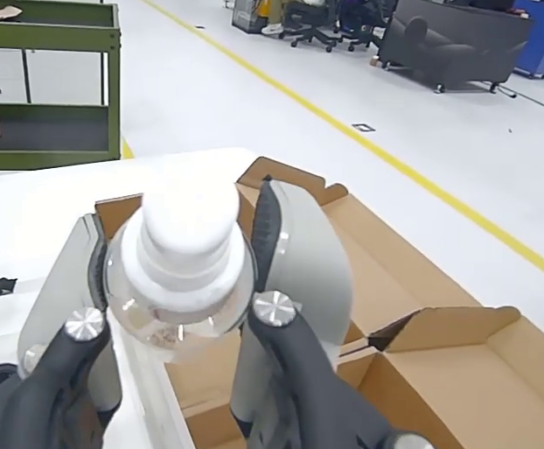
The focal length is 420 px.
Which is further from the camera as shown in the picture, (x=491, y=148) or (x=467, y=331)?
(x=491, y=148)

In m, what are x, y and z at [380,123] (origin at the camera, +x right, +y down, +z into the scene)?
(0.661, -0.638, 2.785)

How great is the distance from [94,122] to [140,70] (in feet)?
6.129

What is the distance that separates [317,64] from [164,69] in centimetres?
137.2

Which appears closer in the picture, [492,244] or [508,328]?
[508,328]

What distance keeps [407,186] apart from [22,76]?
6.374 feet

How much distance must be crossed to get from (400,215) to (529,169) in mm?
1149

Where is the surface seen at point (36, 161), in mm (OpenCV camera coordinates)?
(-603, -161, 978)

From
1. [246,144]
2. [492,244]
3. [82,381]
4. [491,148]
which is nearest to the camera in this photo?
[82,381]

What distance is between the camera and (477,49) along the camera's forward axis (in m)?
3.411

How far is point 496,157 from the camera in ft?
8.743

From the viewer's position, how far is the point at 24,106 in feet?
3.881

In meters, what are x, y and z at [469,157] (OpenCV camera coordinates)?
(1.106, -0.381, 2.581)

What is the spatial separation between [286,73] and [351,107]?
2.332ft

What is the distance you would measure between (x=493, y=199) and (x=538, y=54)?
2788 mm

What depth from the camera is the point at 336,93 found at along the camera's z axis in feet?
10.300

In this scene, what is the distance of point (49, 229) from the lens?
0.577 m

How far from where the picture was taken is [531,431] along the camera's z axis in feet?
1.444

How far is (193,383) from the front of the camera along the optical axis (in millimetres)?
433

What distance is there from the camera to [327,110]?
2.822 m

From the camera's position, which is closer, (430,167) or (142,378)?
(142,378)

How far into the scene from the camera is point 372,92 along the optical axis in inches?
129.47

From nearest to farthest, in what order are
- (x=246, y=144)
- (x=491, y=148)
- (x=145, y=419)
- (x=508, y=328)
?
(x=145, y=419) < (x=508, y=328) < (x=246, y=144) < (x=491, y=148)
